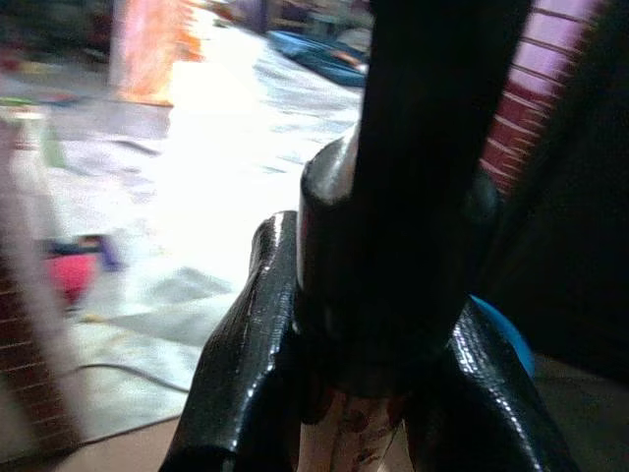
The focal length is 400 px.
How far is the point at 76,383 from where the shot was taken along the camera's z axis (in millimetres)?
753

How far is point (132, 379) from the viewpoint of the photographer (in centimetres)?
86.3

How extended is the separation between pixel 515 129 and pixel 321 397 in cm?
88.4

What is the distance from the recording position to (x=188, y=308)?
103.9 centimetres

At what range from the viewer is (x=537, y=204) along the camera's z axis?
2.965ft

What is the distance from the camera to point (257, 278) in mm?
70

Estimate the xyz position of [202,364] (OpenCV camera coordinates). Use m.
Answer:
(-0.018, 0.020, 0.061)

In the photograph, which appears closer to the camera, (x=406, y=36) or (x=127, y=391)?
(x=406, y=36)

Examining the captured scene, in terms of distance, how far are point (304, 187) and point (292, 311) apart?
0.066 feet

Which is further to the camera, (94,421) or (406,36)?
(94,421)

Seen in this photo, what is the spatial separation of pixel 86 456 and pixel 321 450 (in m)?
0.892

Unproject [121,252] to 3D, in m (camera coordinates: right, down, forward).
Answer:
(-0.568, 0.050, 1.155)

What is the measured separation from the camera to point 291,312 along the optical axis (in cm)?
6.5

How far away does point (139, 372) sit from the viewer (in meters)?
0.877

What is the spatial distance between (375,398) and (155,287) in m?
1.108

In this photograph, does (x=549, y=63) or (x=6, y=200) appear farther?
(x=549, y=63)

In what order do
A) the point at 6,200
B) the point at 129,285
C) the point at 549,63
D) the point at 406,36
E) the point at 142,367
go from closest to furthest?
the point at 406,36
the point at 6,200
the point at 549,63
the point at 142,367
the point at 129,285

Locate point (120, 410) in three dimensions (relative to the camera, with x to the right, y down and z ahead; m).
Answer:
(-0.403, 0.358, 0.813)

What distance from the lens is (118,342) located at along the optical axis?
92.1 cm

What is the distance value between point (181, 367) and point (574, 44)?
1008mm

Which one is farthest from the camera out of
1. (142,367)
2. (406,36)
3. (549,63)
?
(142,367)

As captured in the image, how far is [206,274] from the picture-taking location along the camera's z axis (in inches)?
45.26

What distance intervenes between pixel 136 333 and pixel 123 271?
226 mm
